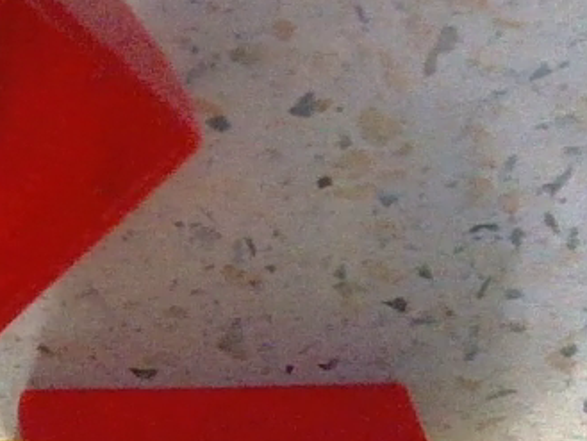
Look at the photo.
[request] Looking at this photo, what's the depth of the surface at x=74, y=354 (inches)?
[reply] I'd say 3.1 in.
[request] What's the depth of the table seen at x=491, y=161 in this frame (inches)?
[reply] 3.0 in from the camera.
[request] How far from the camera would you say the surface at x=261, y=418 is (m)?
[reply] That's 0.081 m.
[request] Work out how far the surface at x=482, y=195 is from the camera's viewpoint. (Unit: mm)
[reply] Looks like 77 mm.
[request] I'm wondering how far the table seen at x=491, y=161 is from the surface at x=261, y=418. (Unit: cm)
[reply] About 3.8 cm, straight-line.
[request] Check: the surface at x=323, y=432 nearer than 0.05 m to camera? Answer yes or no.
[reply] no
